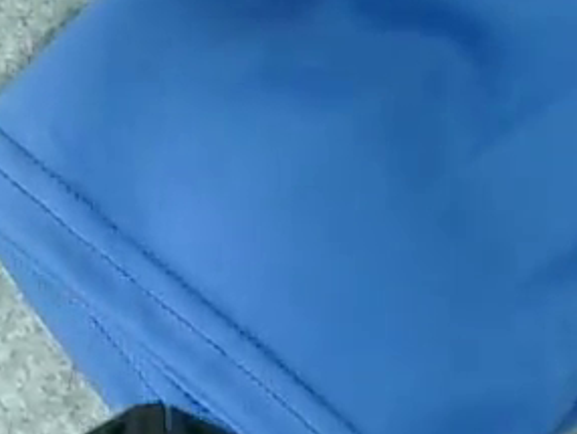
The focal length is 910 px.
Question: What's the range from the camera to the spot at 31,259 (cm)?
Answer: 21.9cm

Question: What's the range from the camera to the spot at 323,380 (cm)?
Answer: 22.3cm

Question: How far back from the lens is the spot at 501,311 (cm)?
Answer: 22.0cm

Question: What's the distance to the spot at 440,271 from the camera position (cm)?
Answer: 22.0cm

Question: How far apart are the spot at 113,5 and the spot at 31,259 in real space, point to point (cm)?
Answer: 6.3cm

Question: What's the spatial distance between the spot at 279,384 and the spot at 440,271 (cm)?
Answer: 4.8cm

Question: distance the spot at 323,380 and the spot at 152,134
Measure in cm.
Answer: 7.3cm

Question: Depth estimate for the spot at 113,5, please. Measure in cm.
Answer: 21.1cm

